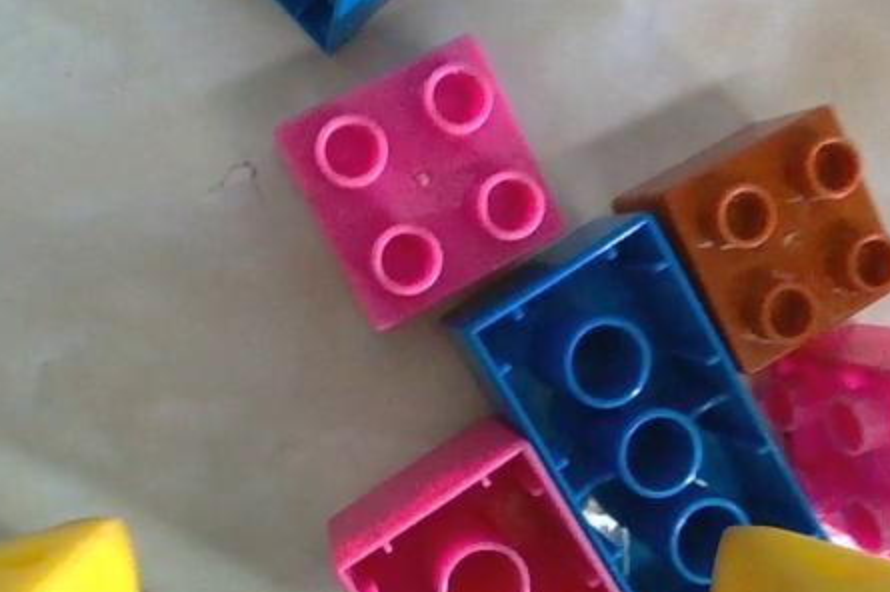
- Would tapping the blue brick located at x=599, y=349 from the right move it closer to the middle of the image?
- yes
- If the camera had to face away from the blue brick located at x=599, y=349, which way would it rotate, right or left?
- left
